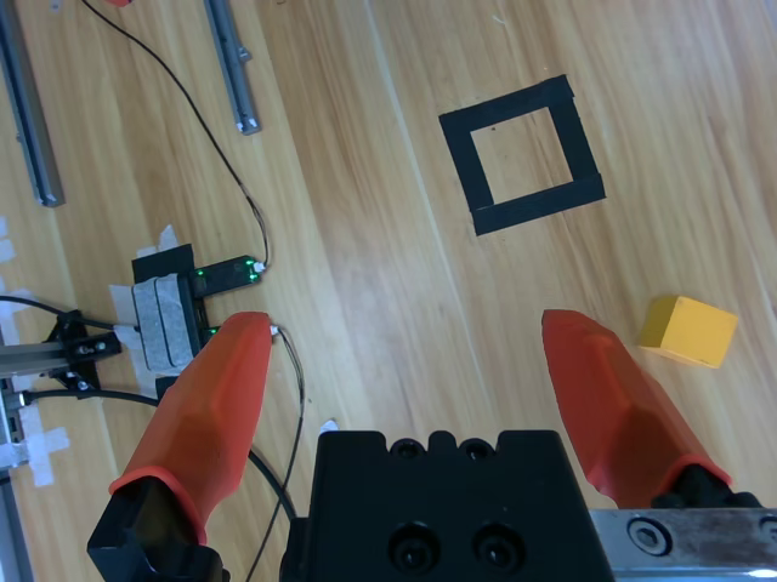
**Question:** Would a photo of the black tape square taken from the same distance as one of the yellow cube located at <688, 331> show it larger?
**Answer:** yes

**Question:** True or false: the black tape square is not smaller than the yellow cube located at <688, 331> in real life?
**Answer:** true

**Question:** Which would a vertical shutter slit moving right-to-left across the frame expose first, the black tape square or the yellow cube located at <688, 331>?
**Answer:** the yellow cube

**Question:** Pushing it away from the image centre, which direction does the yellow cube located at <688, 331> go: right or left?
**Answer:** right

